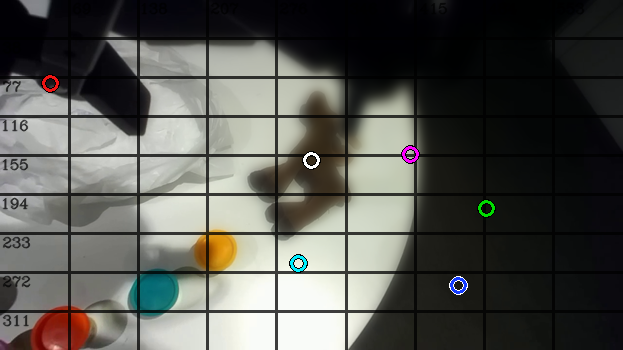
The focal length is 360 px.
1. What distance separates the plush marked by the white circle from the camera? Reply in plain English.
About 52 cm.
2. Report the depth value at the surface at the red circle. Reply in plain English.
11 cm.
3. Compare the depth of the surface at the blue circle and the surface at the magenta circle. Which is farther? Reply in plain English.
The surface at the blue circle, by depth.
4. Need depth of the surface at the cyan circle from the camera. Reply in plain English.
Depth: 51 cm.
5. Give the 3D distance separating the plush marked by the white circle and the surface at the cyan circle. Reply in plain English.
Somewhere around 15 cm.
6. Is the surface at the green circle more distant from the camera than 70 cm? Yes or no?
yes
